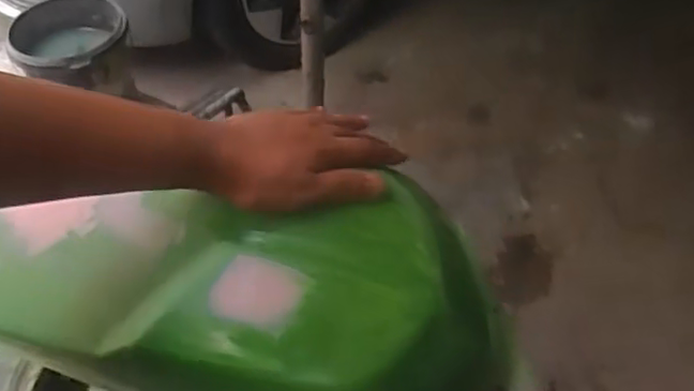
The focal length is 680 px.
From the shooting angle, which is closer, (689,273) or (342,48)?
(689,273)

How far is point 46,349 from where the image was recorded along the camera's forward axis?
513mm

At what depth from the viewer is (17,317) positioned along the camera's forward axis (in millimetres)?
522

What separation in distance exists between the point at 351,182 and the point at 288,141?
0.06 meters

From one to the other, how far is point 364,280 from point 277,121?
0.458 feet

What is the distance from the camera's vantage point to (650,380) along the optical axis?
1.45 metres

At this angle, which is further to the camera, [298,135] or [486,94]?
[486,94]

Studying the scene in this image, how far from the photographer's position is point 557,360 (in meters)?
1.51

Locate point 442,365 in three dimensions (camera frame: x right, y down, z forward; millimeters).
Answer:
(64, 115, 462)

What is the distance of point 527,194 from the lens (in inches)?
70.58

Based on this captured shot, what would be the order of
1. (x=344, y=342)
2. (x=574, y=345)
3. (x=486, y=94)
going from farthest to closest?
1. (x=486, y=94)
2. (x=574, y=345)
3. (x=344, y=342)

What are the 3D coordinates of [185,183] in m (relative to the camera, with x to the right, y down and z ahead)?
(-0.111, -0.008, 0.462)

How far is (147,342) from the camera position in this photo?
47.8cm

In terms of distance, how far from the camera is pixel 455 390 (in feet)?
1.53

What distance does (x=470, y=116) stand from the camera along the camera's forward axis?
218.0 cm

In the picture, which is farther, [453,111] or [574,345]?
[453,111]

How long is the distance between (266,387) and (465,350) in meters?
0.14

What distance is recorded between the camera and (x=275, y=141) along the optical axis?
480 millimetres

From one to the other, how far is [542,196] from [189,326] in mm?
1455

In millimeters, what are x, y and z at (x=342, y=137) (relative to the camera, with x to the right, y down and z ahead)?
(-4, -45, 523)

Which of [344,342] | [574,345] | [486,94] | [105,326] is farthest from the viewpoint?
[486,94]

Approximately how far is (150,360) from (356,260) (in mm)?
163

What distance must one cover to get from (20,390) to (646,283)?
139.9cm
